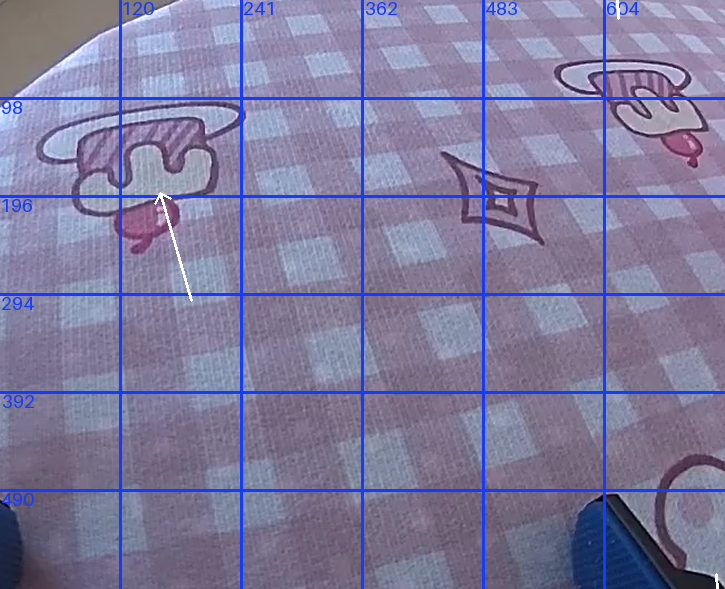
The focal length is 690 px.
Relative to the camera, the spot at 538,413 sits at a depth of 13 cm.
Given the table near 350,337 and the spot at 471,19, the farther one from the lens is the spot at 471,19.
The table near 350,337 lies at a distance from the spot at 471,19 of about 14 cm.
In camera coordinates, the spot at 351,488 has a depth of 12 cm.
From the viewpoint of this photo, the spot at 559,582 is 11 cm away.
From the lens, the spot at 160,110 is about 17 cm away.
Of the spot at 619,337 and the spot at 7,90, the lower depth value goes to the spot at 619,337.
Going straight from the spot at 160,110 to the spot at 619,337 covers 13 cm.
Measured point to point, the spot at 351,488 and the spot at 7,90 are 144 cm apart.
